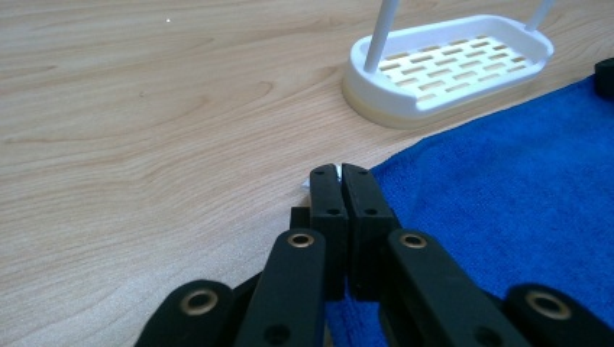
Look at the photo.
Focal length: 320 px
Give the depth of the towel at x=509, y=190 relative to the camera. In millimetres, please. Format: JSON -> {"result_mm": 166}
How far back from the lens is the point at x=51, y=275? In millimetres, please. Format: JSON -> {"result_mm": 119}
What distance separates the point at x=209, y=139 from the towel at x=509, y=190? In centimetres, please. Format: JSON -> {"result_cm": 16.3}
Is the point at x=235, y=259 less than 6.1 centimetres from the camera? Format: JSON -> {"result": false}
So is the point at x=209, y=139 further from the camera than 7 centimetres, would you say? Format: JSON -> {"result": true}
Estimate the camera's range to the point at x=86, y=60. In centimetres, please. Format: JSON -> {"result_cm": 19.8}
